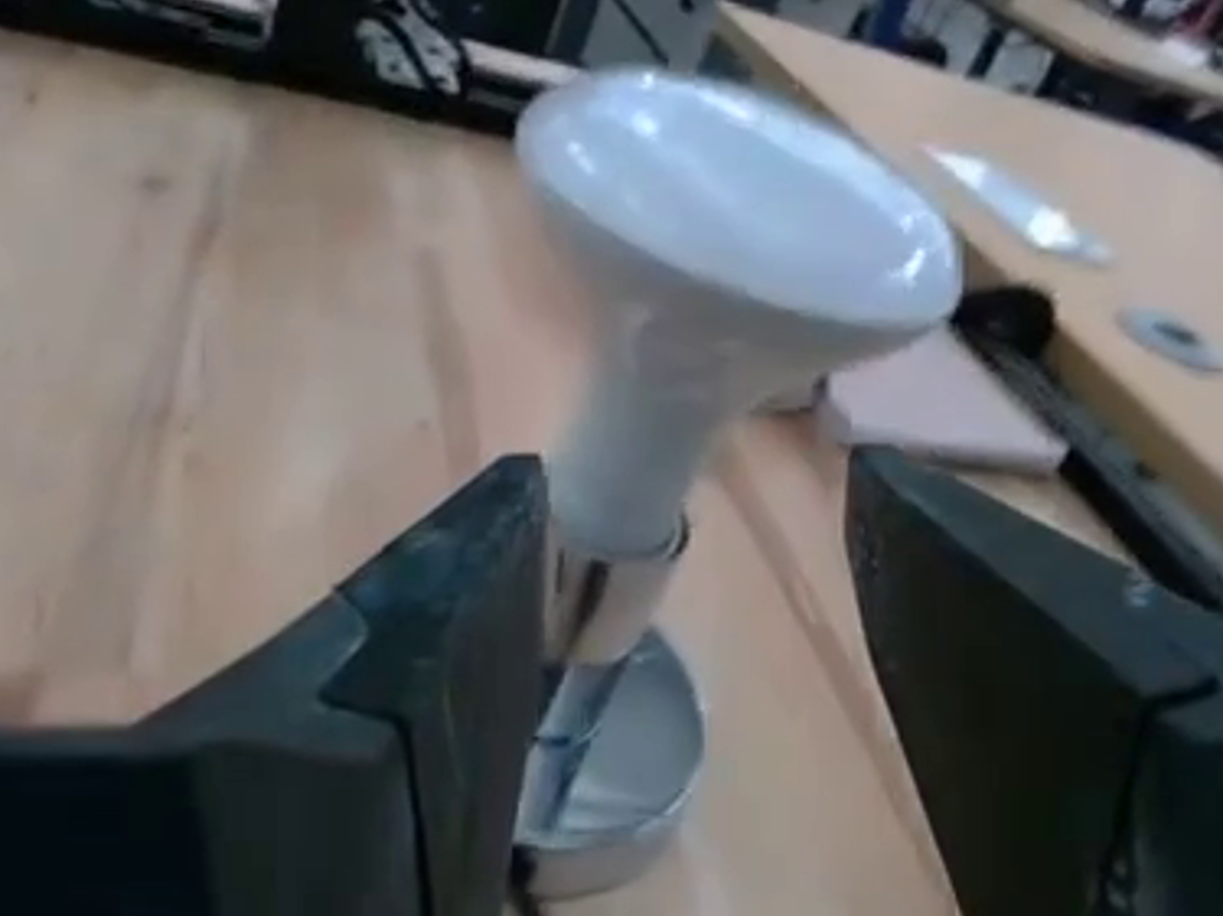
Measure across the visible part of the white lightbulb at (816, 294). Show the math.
Actual span ≈ 7.0 cm
Endpoints: (599, 316), (959, 281)
Apparent span = √((959 - 599)² + (316 - 281)²) = 362 px
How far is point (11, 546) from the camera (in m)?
0.287
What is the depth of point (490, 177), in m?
0.606
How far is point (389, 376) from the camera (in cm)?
41.2
